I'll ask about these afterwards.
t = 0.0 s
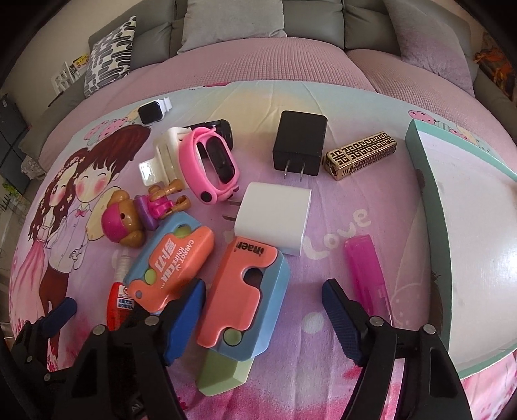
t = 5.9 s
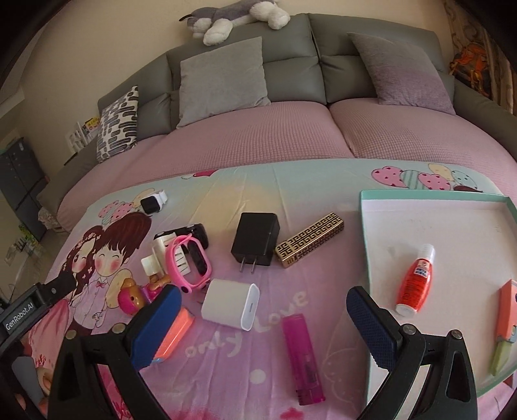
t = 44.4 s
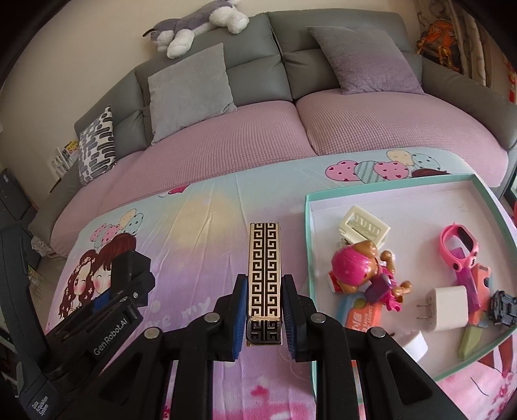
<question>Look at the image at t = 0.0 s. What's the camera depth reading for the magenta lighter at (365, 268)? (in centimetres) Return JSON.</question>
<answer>{"value_cm": 11.1}</answer>
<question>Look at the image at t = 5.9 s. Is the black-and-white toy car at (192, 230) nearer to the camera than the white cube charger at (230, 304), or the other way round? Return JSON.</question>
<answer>{"value": "white cube charger"}</answer>
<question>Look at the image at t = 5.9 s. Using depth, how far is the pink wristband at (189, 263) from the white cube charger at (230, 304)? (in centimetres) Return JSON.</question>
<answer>{"value_cm": 9.5}</answer>
